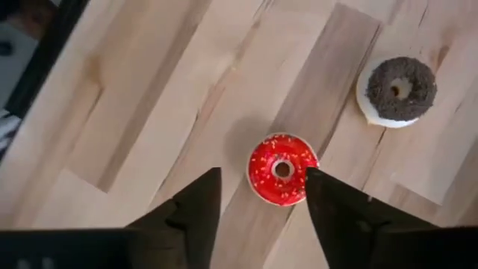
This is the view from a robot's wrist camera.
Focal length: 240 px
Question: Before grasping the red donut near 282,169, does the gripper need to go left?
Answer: No.

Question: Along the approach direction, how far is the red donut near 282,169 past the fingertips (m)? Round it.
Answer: 0.06 metres.

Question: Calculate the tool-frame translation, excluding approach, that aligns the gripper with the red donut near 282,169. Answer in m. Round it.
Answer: 0.02 metres right / 0.03 metres down.

